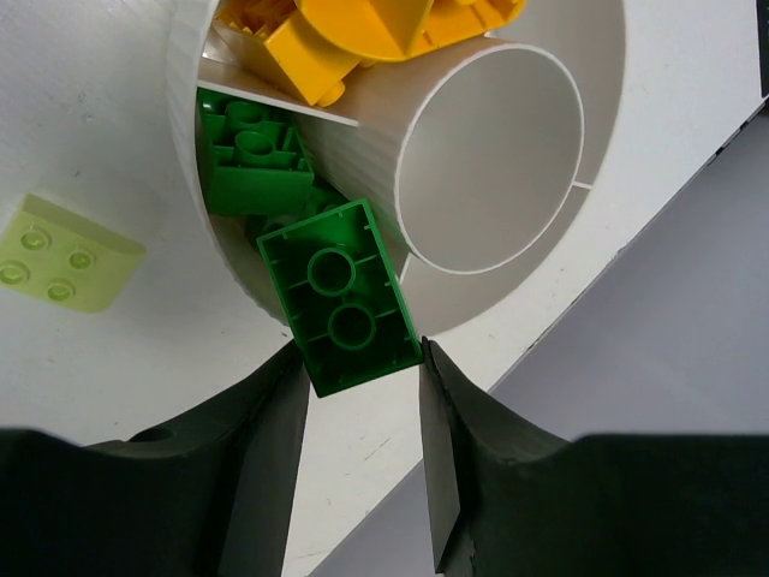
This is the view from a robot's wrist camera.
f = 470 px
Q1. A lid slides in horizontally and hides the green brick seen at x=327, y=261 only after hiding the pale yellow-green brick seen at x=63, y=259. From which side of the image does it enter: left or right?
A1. left

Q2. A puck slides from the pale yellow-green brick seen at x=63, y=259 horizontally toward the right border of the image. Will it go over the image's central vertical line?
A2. yes

